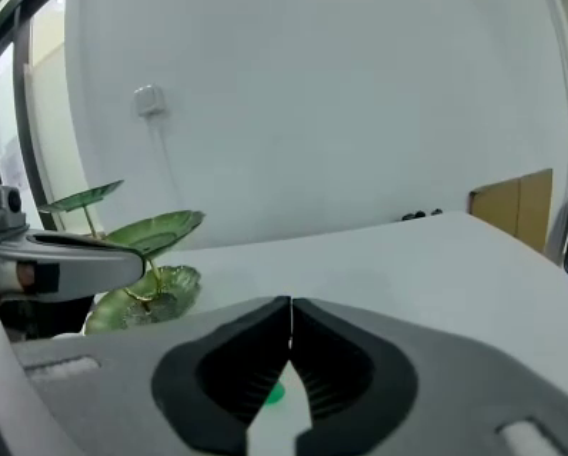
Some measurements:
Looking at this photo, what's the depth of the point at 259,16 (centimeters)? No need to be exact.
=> 46 cm, roughly.
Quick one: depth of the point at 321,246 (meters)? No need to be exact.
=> About 0.53 m.
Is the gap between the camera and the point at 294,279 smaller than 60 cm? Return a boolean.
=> True
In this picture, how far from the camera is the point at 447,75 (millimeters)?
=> Approximately 503 mm.
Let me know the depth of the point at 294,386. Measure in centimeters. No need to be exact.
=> Roughly 24 cm from the viewpoint.
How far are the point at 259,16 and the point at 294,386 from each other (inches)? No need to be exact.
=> Just about 33 in.
